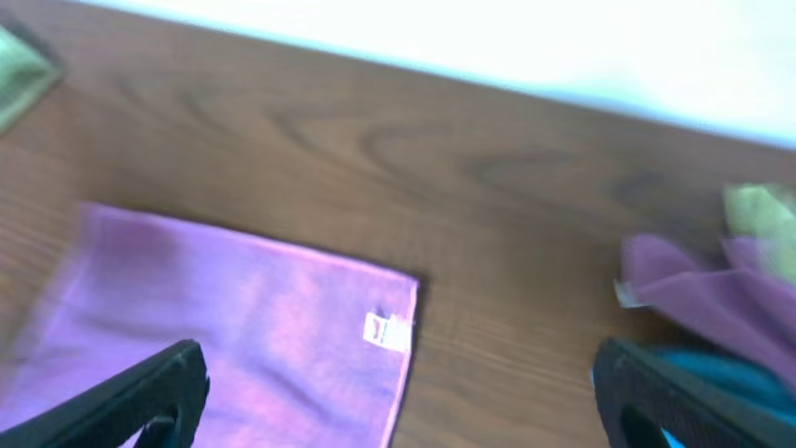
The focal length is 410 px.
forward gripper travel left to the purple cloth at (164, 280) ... 0.231 m
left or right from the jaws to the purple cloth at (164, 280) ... left
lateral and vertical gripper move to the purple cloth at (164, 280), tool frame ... 0.207 m left, then 0.125 m down
